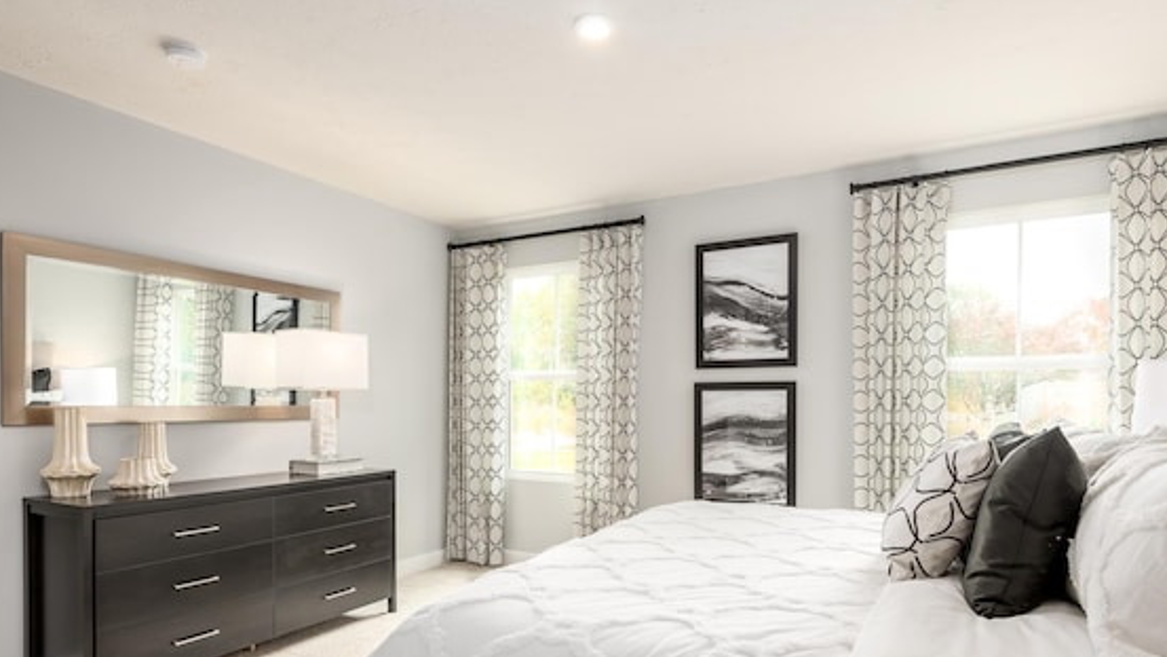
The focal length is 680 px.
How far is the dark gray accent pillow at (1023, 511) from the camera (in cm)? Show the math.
Edge pixels: (1046, 430), (1005, 617)
Physical span ≈ 39.9 cm
Span in pixels = √((1046 - 1005)² + (617 - 430)²) = 191 px
Depth = focal length · physical span / span in pixels = 680 · 39.9 / 191 = 142.1 cm
